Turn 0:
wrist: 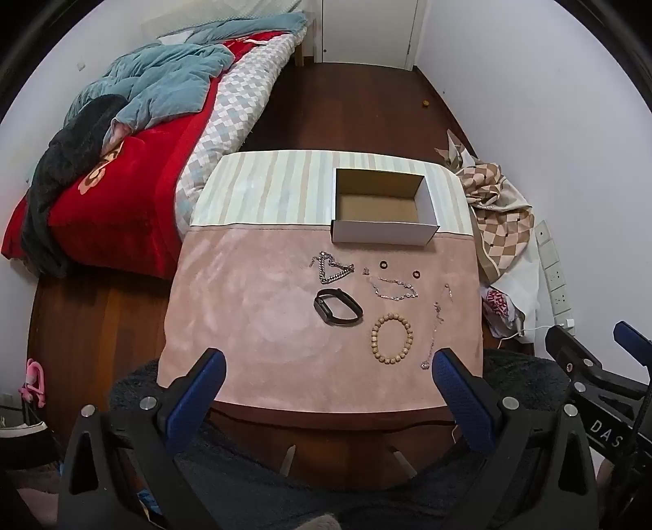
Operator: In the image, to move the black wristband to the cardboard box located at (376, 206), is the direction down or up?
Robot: up
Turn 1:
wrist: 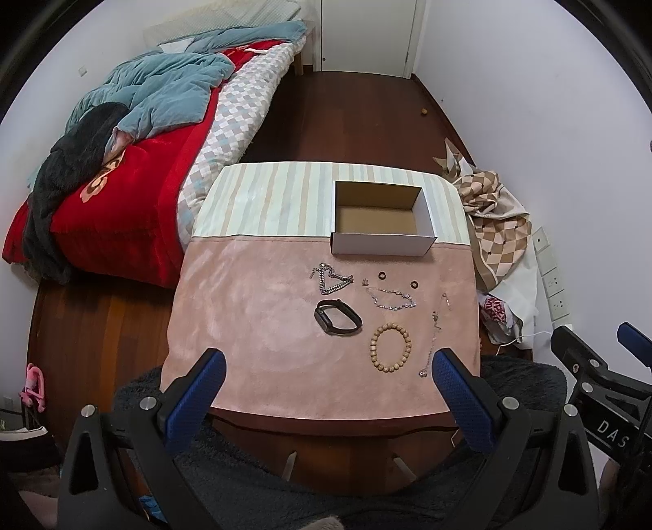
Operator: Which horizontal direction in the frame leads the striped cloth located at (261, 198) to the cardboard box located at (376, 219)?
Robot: right
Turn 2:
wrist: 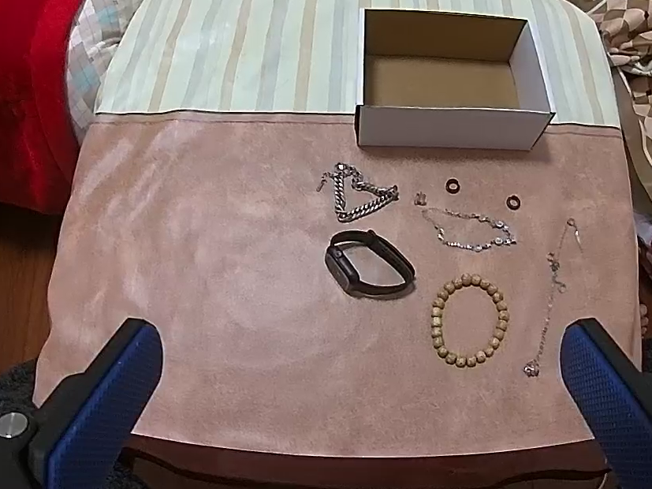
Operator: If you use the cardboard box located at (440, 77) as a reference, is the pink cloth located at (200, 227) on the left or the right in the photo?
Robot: left
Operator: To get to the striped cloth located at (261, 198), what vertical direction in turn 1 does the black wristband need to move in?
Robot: up
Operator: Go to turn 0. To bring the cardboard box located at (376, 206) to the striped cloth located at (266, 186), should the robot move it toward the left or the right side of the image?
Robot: left
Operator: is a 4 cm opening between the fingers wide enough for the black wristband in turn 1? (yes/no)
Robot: no
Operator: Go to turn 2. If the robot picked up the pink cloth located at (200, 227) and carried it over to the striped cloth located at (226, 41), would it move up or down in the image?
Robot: up
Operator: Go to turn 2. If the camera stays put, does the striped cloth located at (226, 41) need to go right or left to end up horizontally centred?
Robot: right
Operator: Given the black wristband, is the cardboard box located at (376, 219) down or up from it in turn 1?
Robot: up
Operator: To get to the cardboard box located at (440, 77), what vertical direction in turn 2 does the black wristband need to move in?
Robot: up
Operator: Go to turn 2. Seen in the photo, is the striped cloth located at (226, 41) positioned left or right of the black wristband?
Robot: left
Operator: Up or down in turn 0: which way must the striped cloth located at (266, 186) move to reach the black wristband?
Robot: down
